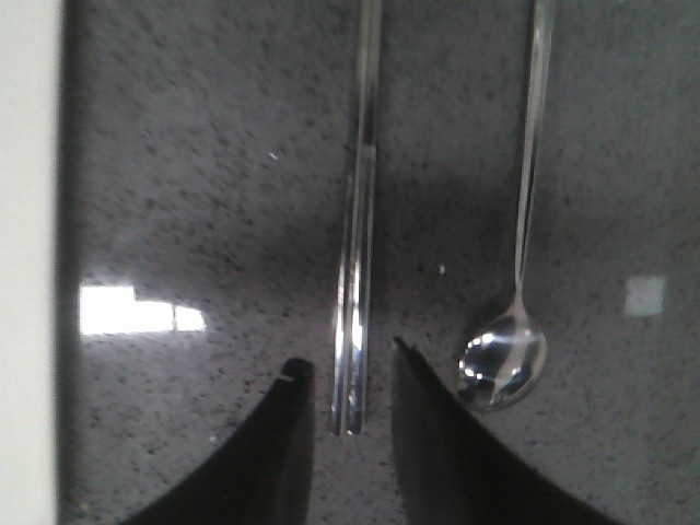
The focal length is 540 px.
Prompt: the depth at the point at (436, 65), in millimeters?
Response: About 202 millimeters

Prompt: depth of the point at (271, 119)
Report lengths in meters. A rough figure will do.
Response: About 0.19 meters

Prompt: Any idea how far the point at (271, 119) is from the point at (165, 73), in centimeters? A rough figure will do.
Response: About 4 centimeters

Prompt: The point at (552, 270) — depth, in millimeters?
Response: About 221 millimeters

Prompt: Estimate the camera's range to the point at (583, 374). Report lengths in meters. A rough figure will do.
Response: About 0.23 meters

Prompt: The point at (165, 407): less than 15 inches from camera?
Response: Yes

